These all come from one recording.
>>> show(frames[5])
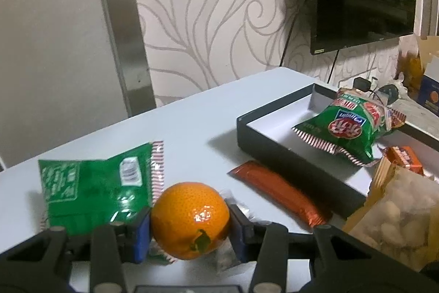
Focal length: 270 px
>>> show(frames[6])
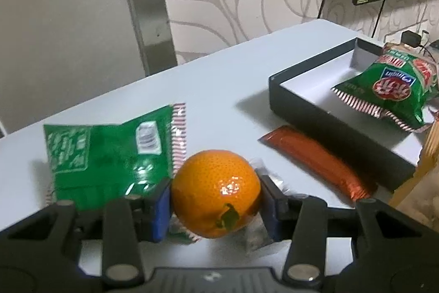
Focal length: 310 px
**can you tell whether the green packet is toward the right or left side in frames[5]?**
left

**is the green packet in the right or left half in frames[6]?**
left

